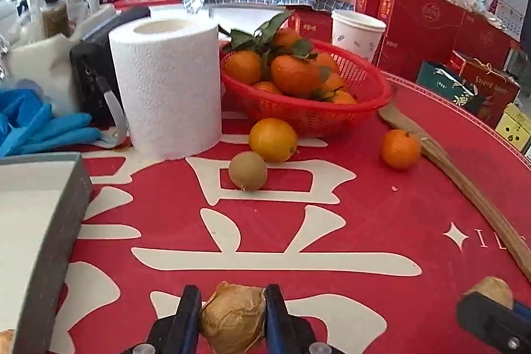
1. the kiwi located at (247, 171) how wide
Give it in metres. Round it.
0.03 metres
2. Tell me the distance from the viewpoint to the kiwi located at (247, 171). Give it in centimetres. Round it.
20 centimetres
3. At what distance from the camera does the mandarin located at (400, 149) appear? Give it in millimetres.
213 millimetres
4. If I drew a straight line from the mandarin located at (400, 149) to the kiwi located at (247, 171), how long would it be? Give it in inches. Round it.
5 inches
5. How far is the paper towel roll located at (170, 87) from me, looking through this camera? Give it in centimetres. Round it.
18 centimetres
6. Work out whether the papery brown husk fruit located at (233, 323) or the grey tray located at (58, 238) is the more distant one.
the grey tray
